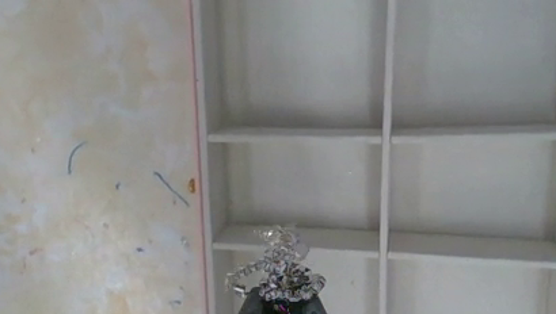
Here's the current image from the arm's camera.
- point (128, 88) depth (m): 0.30
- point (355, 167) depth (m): 0.28
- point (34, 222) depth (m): 0.32
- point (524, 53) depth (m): 0.25
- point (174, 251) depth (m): 0.31
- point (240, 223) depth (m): 0.29
